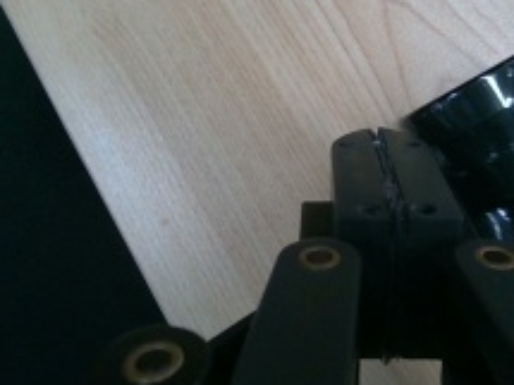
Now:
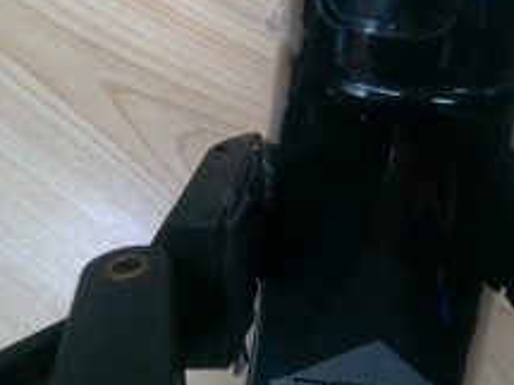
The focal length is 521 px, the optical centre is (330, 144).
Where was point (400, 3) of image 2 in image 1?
moved
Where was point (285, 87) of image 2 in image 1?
moved
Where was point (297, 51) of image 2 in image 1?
moved
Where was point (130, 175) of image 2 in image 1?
[364, 94]
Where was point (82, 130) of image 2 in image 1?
[332, 25]
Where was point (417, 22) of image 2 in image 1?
moved
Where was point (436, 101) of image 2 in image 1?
moved
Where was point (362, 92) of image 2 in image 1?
moved
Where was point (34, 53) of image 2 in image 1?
out of view
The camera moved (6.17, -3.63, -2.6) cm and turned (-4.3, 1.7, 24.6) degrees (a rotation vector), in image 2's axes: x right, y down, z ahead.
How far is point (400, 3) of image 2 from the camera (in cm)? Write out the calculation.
In image 1: it moved, so can't triangulate
Depth ≈ 6.5 cm
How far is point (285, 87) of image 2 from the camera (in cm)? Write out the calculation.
In image 1: it moved, so can't triangulate
Depth ≈ 7.5 cm
